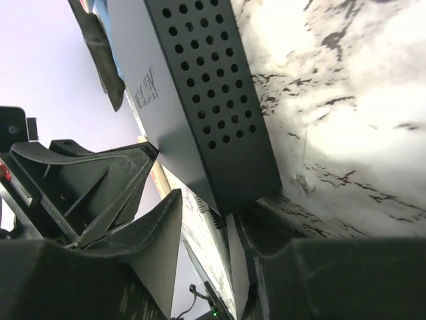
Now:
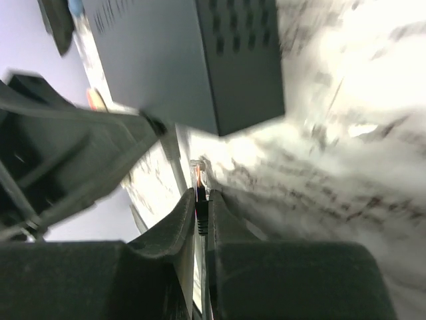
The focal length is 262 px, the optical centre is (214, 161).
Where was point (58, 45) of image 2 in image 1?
[112, 101]
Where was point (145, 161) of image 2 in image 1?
[186, 197]
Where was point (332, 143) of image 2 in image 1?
[312, 188]
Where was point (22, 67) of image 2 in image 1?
[86, 124]
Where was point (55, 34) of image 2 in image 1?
[110, 94]
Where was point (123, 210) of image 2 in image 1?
hidden
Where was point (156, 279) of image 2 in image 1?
on the gripper
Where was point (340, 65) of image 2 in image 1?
[301, 124]
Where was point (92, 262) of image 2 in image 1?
on the gripper
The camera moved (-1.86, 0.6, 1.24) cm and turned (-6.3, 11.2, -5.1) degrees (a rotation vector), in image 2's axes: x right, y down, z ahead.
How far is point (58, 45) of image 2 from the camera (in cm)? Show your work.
Same point in image 1: (112, 101)
Lens distortion: small
Corrected for the turn = (112, 101) rotated by (6.3, -11.2, 5.1) degrees = (50, 49)
Disparity in x = 50 - 58 = -8 px, too small to triangulate
Depth by eye ≈ 44.5 cm
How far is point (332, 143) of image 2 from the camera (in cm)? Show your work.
Same point in image 1: (312, 188)
Lens distortion: small
Corrected for the turn = (312, 188) rotated by (6.3, -11.2, 5.1) degrees = (255, 164)
Disparity in x = 255 - 332 = -77 px
Pixels from centre = 255 - 214 = 41 px
Depth = (focal length × move right - pixels from centre × move ahead) / disparity = (262 × (-1.86) - 41 × 1.24) / (-77) = (-487.32 - 50.84) / (-77) = -538.16 / (-77) = 7.0 cm
